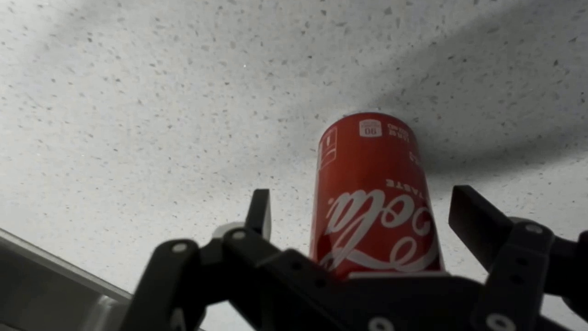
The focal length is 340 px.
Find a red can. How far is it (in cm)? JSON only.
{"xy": [374, 231], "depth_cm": 12.8}
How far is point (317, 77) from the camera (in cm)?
17.1
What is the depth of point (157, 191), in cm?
25.6
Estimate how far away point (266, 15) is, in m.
0.152
